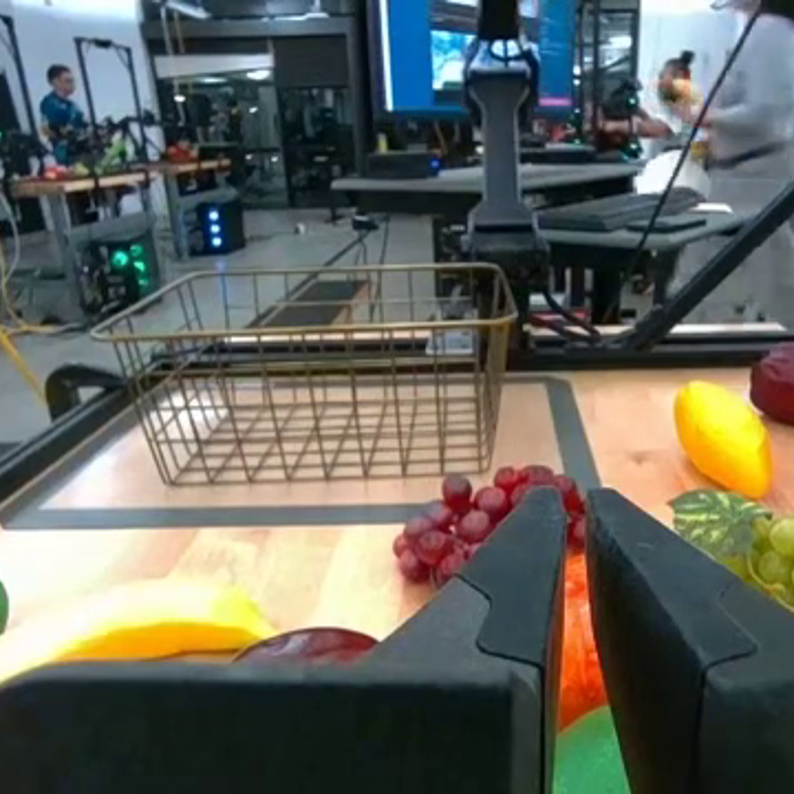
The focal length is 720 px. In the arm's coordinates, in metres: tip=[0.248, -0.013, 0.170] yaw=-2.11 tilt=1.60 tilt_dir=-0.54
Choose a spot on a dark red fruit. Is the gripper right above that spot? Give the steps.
Dark red fruit: pixel (435, 543)
Where the gripper would land: below the picture
Offset right in the picture ~ -0.049 m
Offset up in the picture ~ 0.244 m
Picture right, in the arm's axes = (cos(yaw), sin(yaw)) = (cos(-2.11), sin(-2.11)) = (-0.513, -0.858)
Picture up, in the arm's axes = (-sin(yaw), cos(yaw)) = (0.858, -0.513)
Move = offset right * picture right + offset up * picture up = -0.049 * (-0.513, -0.858) + 0.244 * (0.858, -0.513) = (0.234, -0.083) m
Target = tip + move = (0.248, -0.013) + (0.234, -0.083) = (0.482, -0.096) m
Length of the move = sqrt(0.234**2 + (-0.083)**2) = 0.248 m
Lined up (within 0.02 m)? 0.248 >= 0.02, so no
